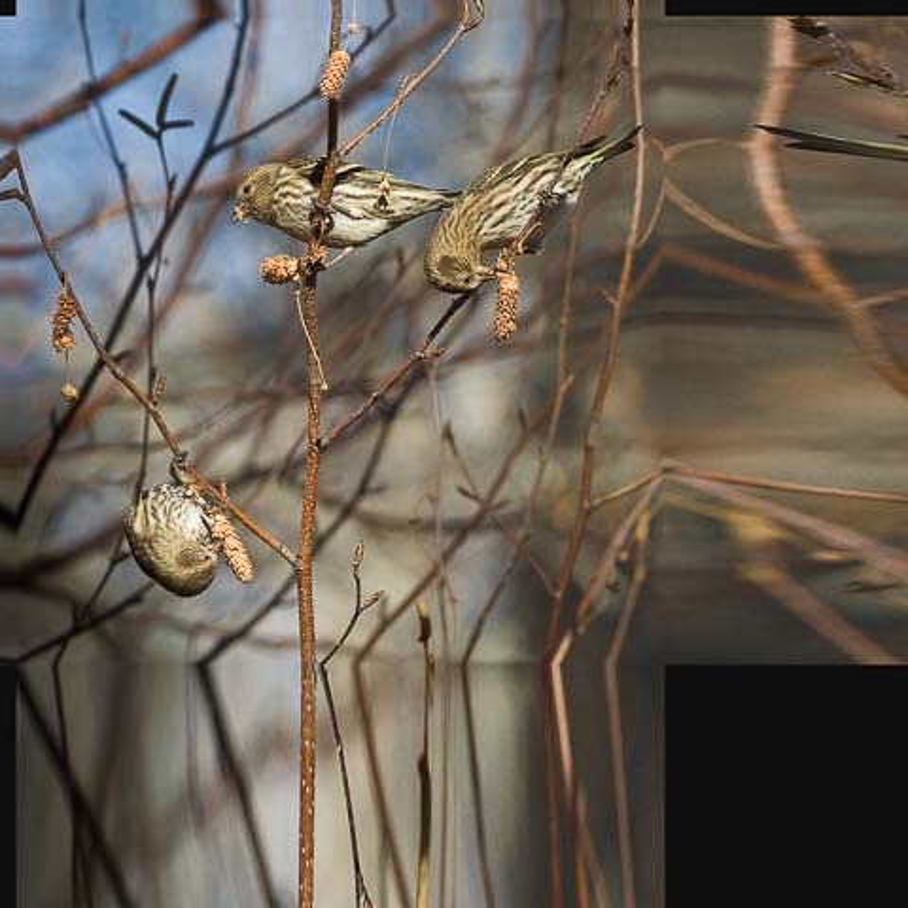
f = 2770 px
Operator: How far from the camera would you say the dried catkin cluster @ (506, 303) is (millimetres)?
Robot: 1500 millimetres
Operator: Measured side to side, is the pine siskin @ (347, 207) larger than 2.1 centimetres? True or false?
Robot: true
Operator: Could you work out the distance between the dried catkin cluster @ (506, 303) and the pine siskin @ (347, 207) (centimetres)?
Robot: 12 centimetres
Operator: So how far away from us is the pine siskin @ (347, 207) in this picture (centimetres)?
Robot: 157 centimetres
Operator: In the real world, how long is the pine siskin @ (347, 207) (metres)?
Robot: 0.12 metres
